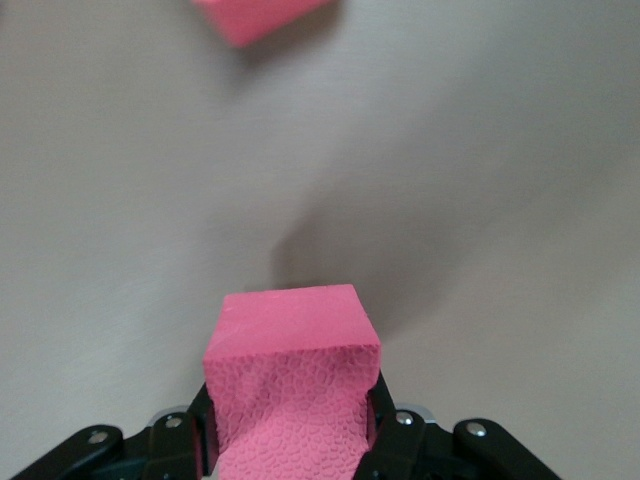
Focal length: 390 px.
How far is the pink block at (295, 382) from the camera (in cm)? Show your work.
Real size ≈ 5.6 cm
Opposite edges: (206, 382), (374, 382)
Size in pixels = 374 - 206 = 168 px
Distance from the camera = focal length · real size / size in pixels = 390 · 5.6 / 168 = 13.0 cm
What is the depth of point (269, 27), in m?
0.18
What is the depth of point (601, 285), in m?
0.21
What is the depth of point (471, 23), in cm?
18.2
